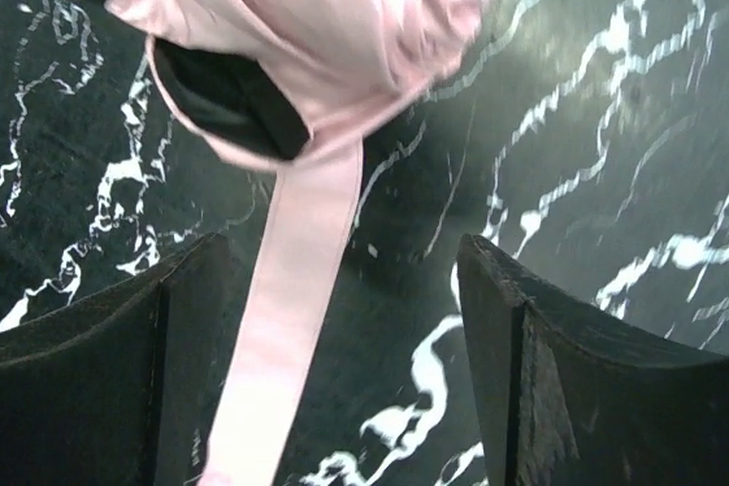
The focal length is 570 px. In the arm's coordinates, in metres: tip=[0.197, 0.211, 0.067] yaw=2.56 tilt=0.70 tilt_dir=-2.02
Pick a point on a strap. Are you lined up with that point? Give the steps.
Strap: pixel (317, 190)
Going straight down, the gripper lands at: (363, 201)
Gap right in the picture: about -0.016 m
Gap up in the picture: about 0.004 m
Picture right, in the arm's axes = (cos(yaw), sin(yaw)) = (cos(2.56), sin(2.56)) = (-0.836, 0.549)
Picture up, in the arm's axes = (-sin(yaw), cos(yaw)) = (-0.549, -0.836)
Move = gap right * picture right + gap up * picture up = -0.016 * (-0.836, 0.549) + 0.004 * (-0.549, -0.836) = (0.011, -0.012) m
Goal = tip + move = (0.197, 0.211) + (0.011, -0.012) = (0.208, 0.199) m
Distance to move = sqrt(0.011^2 + (-0.012)^2) = 0.016 m
Lined up (within 0.02 m)? 0.016 < 0.02, so yes
